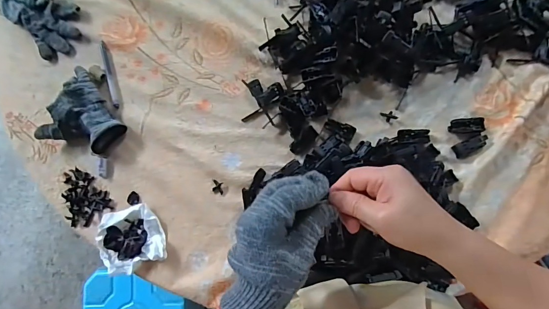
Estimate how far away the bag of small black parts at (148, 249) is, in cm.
54.5
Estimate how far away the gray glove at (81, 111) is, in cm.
56.2
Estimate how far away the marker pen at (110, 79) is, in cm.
58.8
